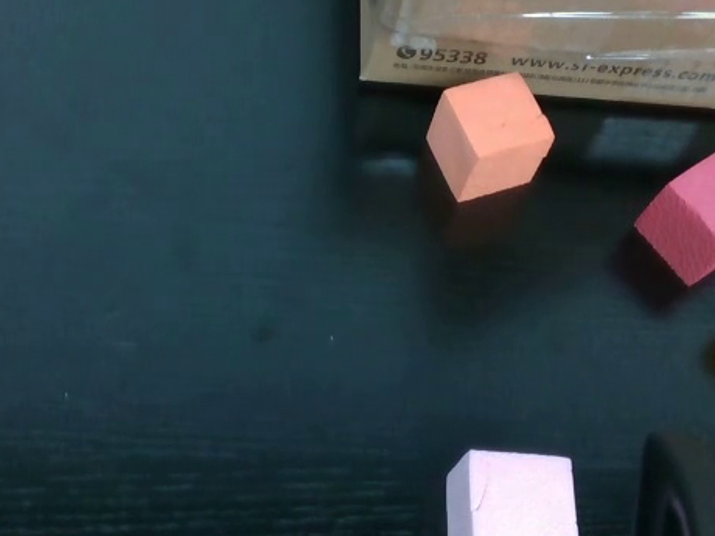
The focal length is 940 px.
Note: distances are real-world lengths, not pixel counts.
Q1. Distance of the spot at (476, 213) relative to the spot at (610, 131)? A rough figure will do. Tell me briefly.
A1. Approximately 8 centimeters.

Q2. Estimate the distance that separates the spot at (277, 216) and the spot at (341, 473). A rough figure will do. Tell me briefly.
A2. About 11 centimeters, straight-line.

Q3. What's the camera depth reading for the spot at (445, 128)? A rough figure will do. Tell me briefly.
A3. Estimated at 39 centimeters.

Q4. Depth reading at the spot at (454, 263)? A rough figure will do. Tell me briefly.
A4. About 39 centimeters from the camera.

